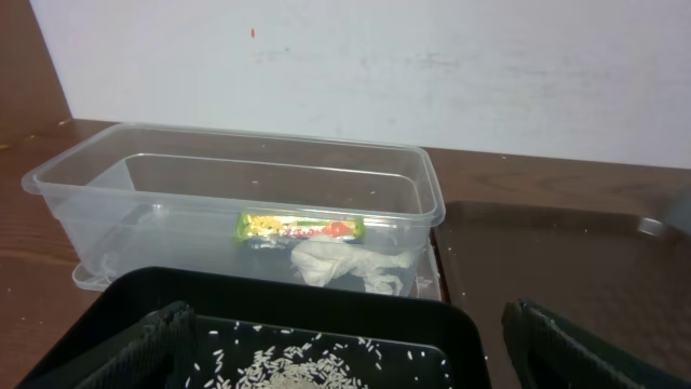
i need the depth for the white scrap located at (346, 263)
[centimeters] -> 30.7 centimetres
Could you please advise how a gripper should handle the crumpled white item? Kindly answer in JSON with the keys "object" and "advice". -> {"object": "crumpled white item", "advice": "Reach in from above through the open top of the container, pinch a raised fold gently, and lift slowly so it does not tear or snag."}
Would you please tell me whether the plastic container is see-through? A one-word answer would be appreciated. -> Yes
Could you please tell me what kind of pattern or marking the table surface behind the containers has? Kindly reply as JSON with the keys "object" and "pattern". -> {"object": "table surface", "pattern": "brown wood grain"}
